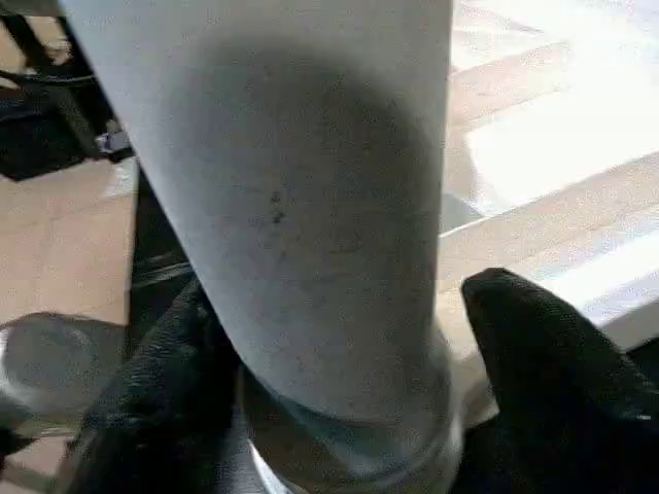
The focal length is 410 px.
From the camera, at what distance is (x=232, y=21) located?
0.042 meters

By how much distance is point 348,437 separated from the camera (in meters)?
0.089

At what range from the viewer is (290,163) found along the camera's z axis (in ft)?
0.165

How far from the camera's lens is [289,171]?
0.167ft

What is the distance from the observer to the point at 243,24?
0.042 metres
